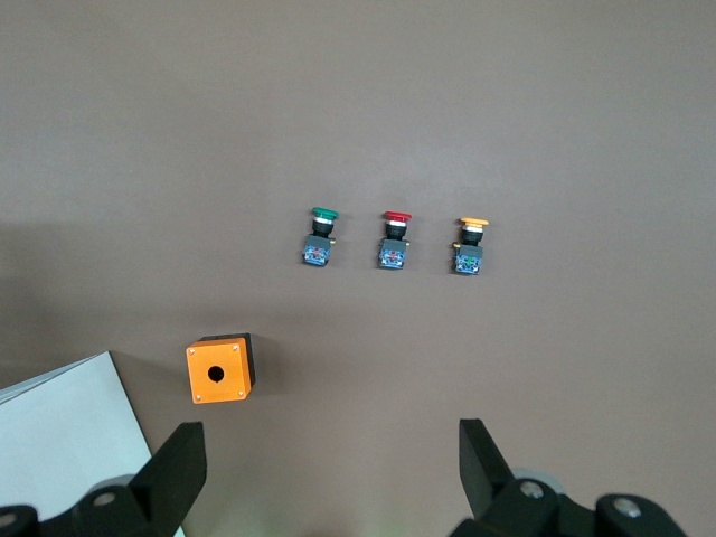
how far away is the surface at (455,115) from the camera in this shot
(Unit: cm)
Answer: 61.1cm
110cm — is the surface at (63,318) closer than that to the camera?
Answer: yes
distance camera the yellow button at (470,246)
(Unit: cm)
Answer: 60.5cm
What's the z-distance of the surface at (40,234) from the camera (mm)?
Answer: 619mm
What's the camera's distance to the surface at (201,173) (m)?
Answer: 0.615m
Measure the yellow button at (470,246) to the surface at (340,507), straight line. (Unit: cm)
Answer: 44.5cm
